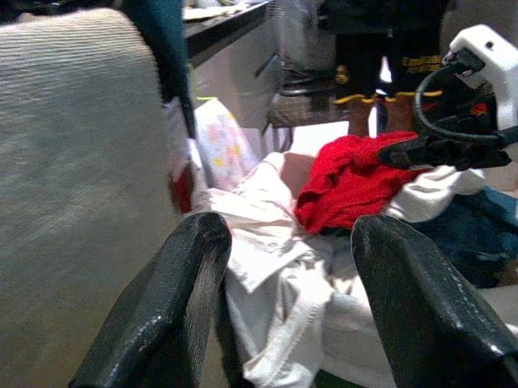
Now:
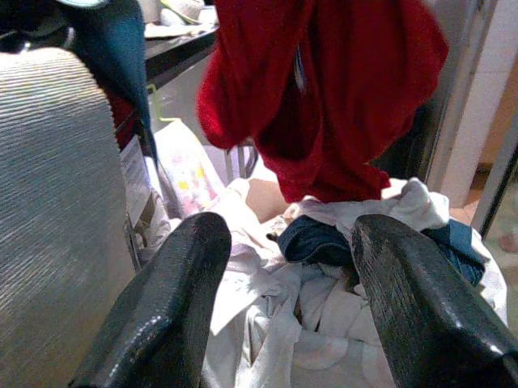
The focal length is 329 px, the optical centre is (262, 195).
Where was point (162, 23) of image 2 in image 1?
[198, 5]
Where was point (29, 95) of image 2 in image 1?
[87, 45]
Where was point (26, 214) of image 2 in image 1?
[86, 148]
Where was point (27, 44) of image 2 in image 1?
[80, 7]
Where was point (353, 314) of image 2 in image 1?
hidden
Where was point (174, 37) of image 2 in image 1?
[210, 18]
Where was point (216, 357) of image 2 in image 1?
[251, 315]
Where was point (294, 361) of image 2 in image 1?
[325, 322]
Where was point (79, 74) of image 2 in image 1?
[128, 31]
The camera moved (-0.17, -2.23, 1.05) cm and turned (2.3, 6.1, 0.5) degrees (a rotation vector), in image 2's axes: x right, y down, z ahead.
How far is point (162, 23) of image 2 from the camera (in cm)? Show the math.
Match in image 1: (198, 5)
Lens distortion: small
With the camera's turn undone = (198, 5) rotated by (-2.3, -6.1, -0.5) degrees = (161, 18)
Shift in y = 18 − 23 = -5 px, too small to triangulate
Depth by eye ≈ 96.1 cm
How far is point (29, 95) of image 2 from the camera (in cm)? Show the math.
Match in image 1: (87, 45)
Lens distortion: small
With the camera's turn undone = (87, 45) rotated by (-2.3, -6.1, -0.5) degrees = (42, 53)
Shift in y = 53 − 95 = -42 px
Pixels from centre = 53 − 195 = -142 px
Depth = (focal length × move down − pixels from centre × move ahead) / shift = (329 × (-2.23) − (-142) × 1.05) / (-42) = (-733.67 − (-149.1)) / (-42) = -584.57 / (-42) = 13.9 cm
